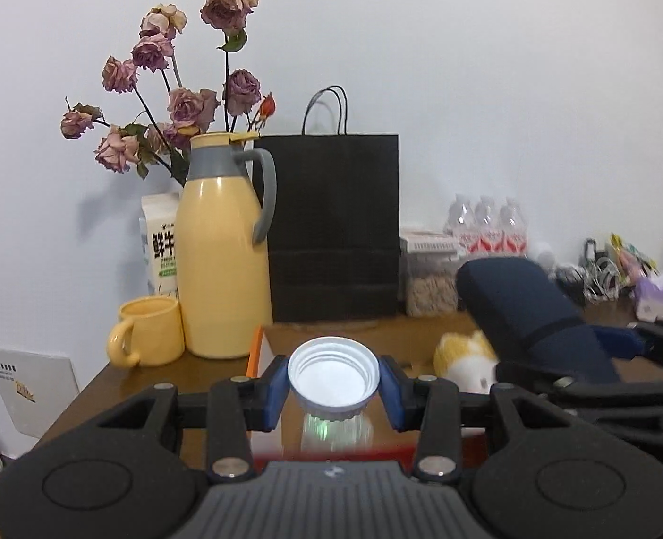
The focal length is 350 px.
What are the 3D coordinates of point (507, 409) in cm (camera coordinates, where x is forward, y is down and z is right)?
(7.9, 3.7, 4.6)

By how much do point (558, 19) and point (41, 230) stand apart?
1445 mm

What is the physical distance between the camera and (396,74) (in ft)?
2.122

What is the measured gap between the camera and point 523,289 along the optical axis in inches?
6.90

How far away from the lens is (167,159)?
0.548 meters

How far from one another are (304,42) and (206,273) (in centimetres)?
51.4

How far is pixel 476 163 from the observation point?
2.286ft

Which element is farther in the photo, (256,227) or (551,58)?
(551,58)

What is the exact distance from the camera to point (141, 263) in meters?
0.694

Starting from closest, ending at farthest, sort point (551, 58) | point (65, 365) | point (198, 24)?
point (198, 24), point (551, 58), point (65, 365)

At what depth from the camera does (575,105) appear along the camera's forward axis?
67.1cm

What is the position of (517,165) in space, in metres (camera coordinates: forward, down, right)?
(0.701, -0.240, 0.423)

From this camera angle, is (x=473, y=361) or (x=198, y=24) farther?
(x=198, y=24)

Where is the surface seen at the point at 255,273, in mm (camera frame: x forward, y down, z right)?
(480, 5, -104)

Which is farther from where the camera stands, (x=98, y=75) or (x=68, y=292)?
(x=68, y=292)

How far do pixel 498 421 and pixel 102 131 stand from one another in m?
0.859

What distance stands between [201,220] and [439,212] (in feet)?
1.605

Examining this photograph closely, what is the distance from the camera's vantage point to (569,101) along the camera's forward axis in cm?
66.8

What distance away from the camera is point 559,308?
0.536ft

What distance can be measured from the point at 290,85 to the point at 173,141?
0.293m

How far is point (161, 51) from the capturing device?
1.273 feet

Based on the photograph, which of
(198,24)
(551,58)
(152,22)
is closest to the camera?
(152,22)

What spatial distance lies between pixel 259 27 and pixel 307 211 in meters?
0.425
